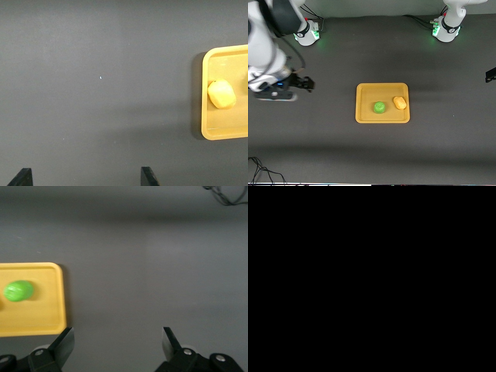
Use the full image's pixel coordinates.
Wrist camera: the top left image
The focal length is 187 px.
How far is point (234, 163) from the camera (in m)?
0.597
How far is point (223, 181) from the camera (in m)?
0.611
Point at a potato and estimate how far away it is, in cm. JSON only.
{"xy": [222, 93], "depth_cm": 49.8}
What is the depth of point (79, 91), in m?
0.549
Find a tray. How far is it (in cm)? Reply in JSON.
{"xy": [207, 95], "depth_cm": 54.2}
